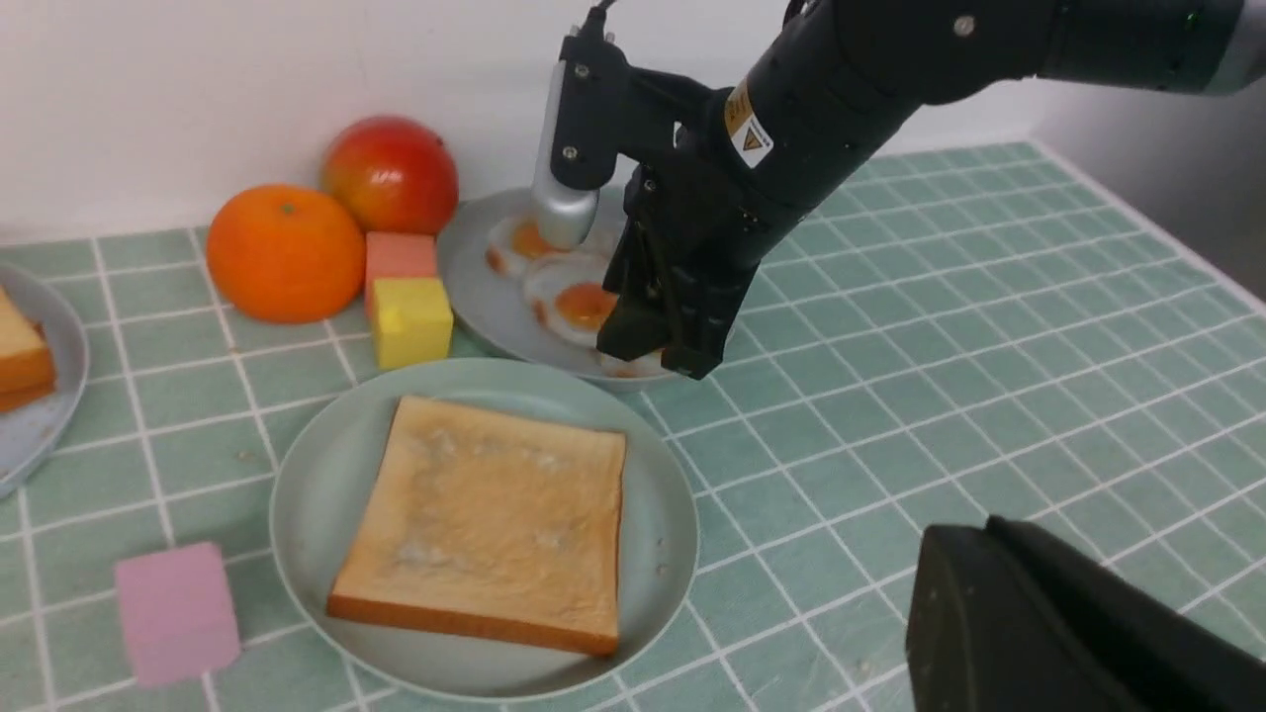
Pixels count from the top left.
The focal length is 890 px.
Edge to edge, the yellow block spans 3.9 cm.
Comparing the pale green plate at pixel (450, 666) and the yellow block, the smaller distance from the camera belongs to the pale green plate.
